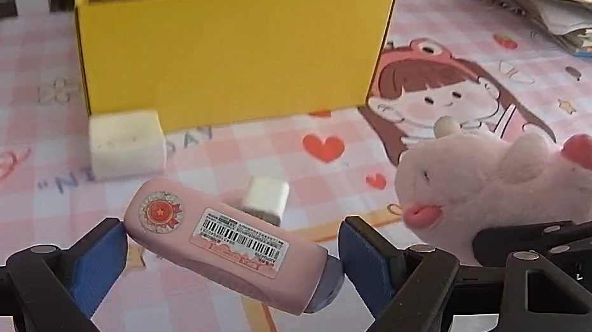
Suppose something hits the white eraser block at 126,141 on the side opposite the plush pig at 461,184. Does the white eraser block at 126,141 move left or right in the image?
right

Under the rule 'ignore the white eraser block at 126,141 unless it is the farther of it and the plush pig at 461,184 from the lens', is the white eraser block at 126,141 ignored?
no

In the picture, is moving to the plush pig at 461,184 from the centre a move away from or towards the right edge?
towards

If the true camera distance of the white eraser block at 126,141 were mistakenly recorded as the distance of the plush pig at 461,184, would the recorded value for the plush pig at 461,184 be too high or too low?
too high

